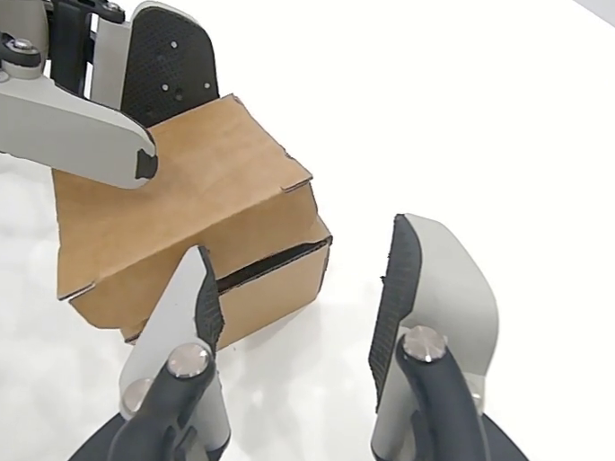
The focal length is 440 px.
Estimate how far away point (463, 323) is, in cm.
9.1
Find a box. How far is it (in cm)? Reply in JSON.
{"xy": [227, 189], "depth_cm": 15.1}
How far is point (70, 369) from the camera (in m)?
0.226
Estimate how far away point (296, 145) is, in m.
0.275
